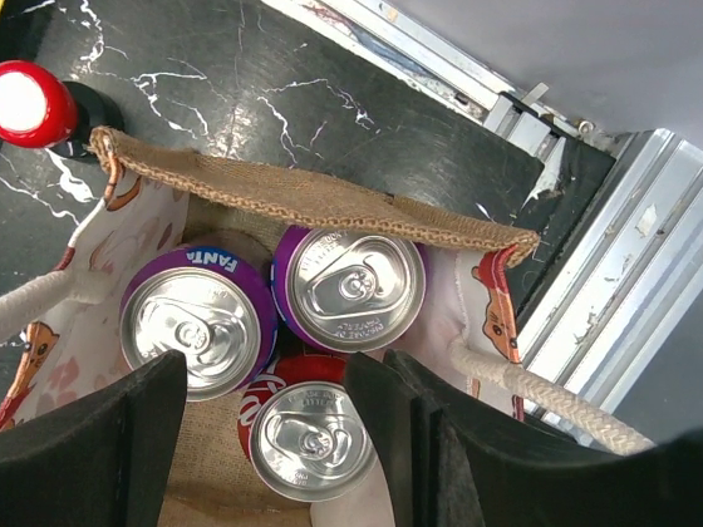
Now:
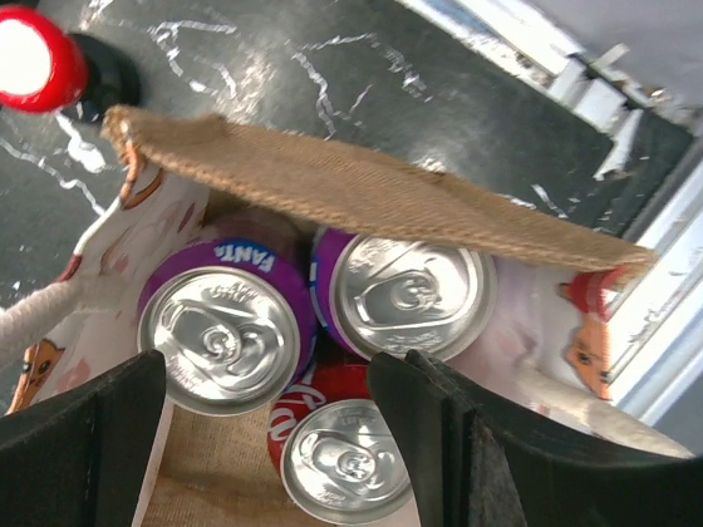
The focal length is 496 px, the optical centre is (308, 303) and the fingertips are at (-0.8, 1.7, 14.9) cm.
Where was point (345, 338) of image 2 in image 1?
[301, 328]
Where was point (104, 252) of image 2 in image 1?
[93, 251]
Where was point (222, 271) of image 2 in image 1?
[192, 272]
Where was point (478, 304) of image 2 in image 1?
[414, 293]
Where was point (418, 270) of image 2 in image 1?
[360, 265]
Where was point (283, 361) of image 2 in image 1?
[246, 352]
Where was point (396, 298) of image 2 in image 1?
[342, 289]
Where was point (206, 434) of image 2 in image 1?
[188, 444]
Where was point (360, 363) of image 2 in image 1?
[318, 353]
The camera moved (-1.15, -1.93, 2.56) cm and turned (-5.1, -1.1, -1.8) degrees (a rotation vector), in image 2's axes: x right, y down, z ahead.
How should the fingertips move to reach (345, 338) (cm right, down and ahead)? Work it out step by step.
In image 1: (301, 328)
Lens distortion: small
With the camera's turn undone = (301, 328) rotated by (5.1, 1.1, 1.8) degrees = (310, 284)
Parallax in y = 284 - 338 = -54 px
Pixels from centre = 284 - 303 = -19 px
Depth = (focal length * move down - pixels from centre * move ahead) / parallax = (496 * (-1.93) - (-19) * 2.56) / (-54) = (-957.28 - (-48.64)) / (-54) = -908.64 / (-54) = 16.8 cm
Right of the camera = (x - centre x) * depth / focal length = (345 - 308) * 16.8 / 496 = 1.3 cm
Down from the camera = (y - centre y) * depth / focal length = (338 - 303) * 16.8 / 496 = 1.2 cm
Offset = (right, down, depth) - fingertips = (1.3, 1.2, 16.8) - (-0.8, 1.7, 14.9) = (2.1, -0.5, 1.9) cm
Is that point where the fingertips would close? no
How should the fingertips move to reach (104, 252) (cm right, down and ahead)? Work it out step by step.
In image 1: (93, 251)
Lens distortion: small
With the camera's turn undone = (93, 251) rotated by (5.1, 1.1, 1.8) degrees = (104, 200)
Parallax in y = 200 - 252 = -52 px
Pixels from centre = 200 - 303 = -103 px
Depth = (focal length * move down - pixels from centre * move ahead) / parallax = (496 * (-1.93) - (-103) * 2.56) / (-52) = (-957.28 - (-263.68)) / (-52) = -693.6 / (-52) = 13.3 cm
Right of the camera = (x - centre x) * depth / focal length = (104 - 308) * 13.3 / 496 = -5.5 cm
Down from the camera = (y - centre y) * depth / focal length = (252 - 303) * 13.3 / 496 = -1.4 cm
Offset = (right, down, depth) - fingertips = (-5.5, -1.4, 13.3) - (-0.8, 1.7, 14.9) = (-4.7, -3.1, -1.6) cm
Is that point where the fingertips would close? no
